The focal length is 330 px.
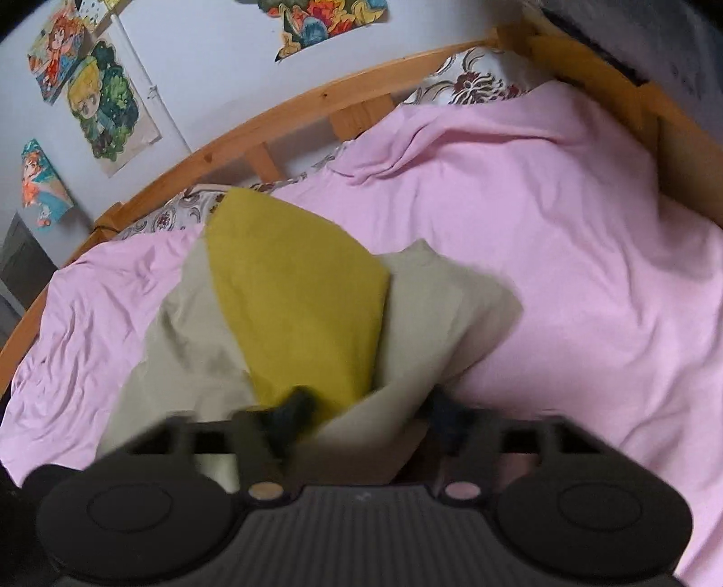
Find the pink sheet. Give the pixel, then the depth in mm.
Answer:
(565, 253), 217 mm

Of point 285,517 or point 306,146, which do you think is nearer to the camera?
point 285,517

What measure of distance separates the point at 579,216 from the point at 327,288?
20.1 centimetres

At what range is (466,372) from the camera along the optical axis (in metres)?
0.183

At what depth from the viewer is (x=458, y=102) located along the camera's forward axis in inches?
13.25

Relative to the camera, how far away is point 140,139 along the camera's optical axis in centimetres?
62.6

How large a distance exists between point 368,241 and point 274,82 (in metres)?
0.458

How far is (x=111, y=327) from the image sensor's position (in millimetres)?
507

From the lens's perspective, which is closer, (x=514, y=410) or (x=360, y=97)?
(x=514, y=410)

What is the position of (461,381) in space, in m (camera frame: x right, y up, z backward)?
(0.054, -0.039, -0.181)

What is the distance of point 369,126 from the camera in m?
0.538

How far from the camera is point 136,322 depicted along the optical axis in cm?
52.7

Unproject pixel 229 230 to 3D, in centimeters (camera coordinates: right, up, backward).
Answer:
(-8.2, 5.0, -18.6)

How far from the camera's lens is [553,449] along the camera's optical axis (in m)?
0.065

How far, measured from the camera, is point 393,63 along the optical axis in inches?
17.53

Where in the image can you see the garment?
(298, 312)

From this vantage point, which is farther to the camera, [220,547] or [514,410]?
[514,410]

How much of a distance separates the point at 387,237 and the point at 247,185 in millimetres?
469

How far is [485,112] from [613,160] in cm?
13.2
